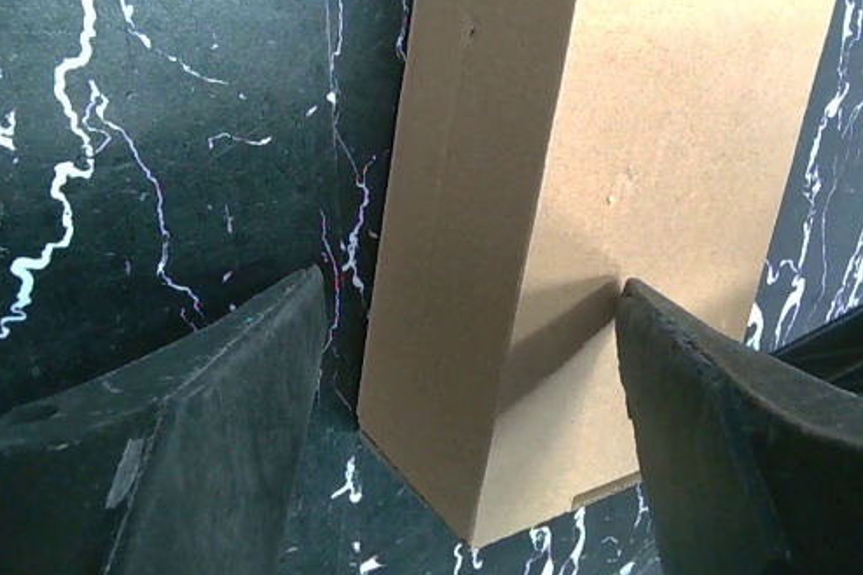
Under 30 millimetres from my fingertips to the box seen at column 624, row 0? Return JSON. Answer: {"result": false}
